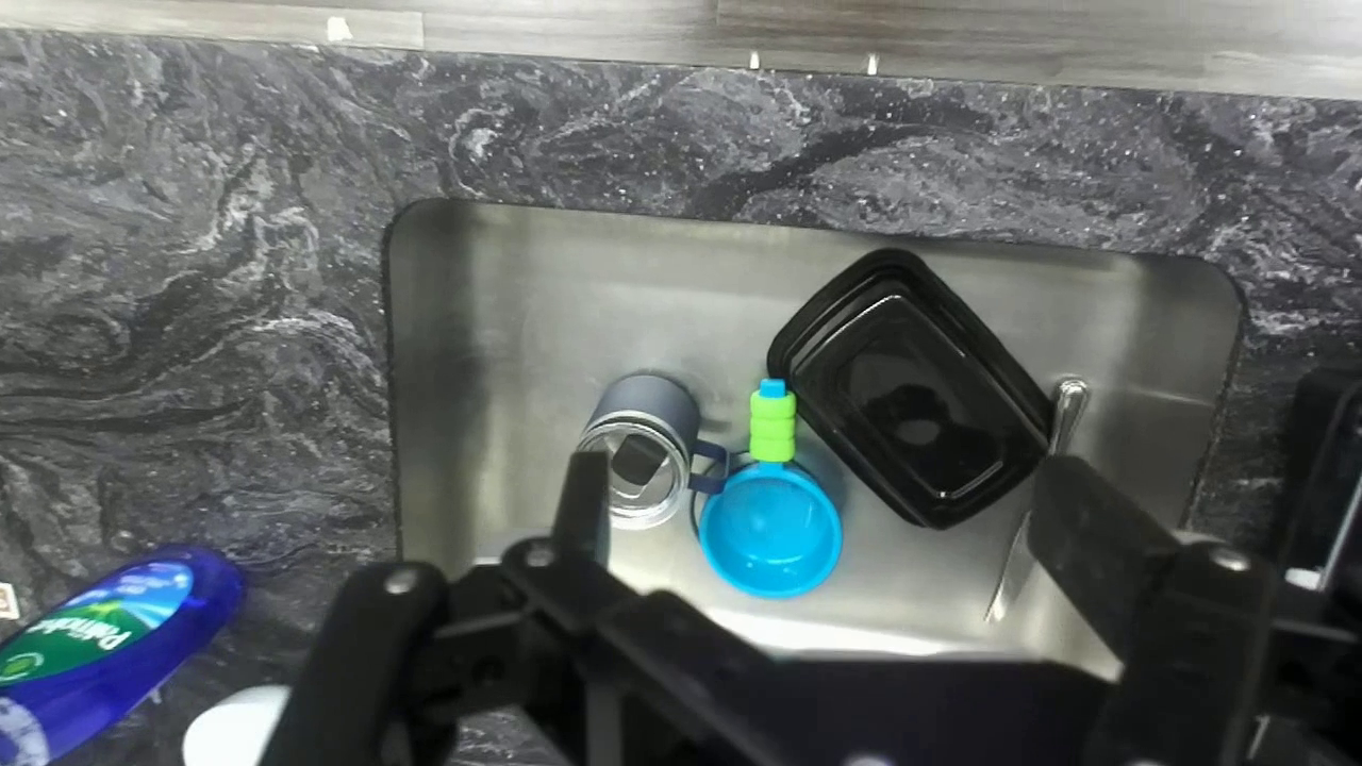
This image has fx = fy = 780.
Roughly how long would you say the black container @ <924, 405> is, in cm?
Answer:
I'd put the black container @ <924, 405> at 21.1 cm.
